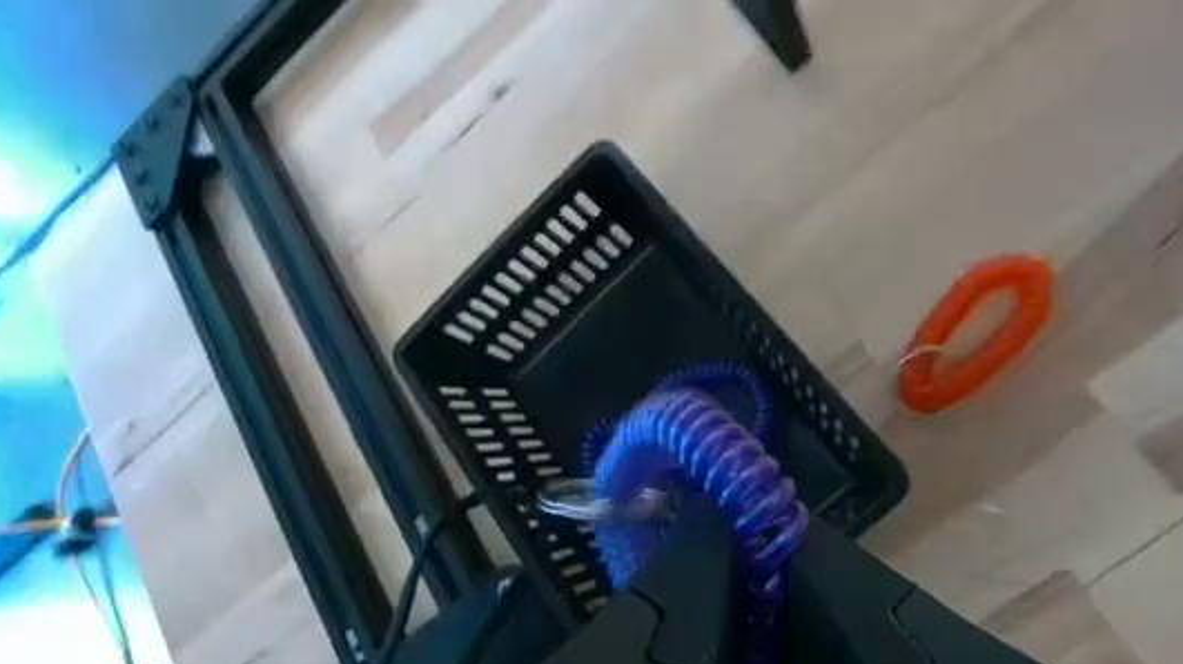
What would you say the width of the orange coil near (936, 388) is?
The orange coil near (936, 388) is approximately 3.0 cm in width.
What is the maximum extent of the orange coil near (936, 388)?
The actual length of the orange coil near (936, 388) is close to 6.6 cm.
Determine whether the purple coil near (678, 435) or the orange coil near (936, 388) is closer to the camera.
Depth-wise, of the purple coil near (678, 435) and the orange coil near (936, 388), the nearer is the purple coil.
